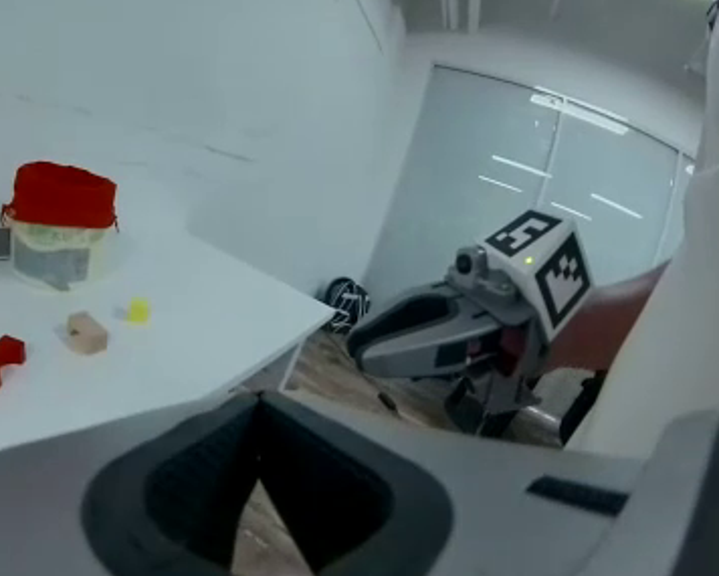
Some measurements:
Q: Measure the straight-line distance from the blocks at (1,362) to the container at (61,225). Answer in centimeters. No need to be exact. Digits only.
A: 23
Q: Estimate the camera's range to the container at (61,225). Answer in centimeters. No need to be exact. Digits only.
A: 30
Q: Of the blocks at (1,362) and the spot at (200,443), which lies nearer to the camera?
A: spot at (200,443)
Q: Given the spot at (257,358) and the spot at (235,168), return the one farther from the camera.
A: spot at (235,168)
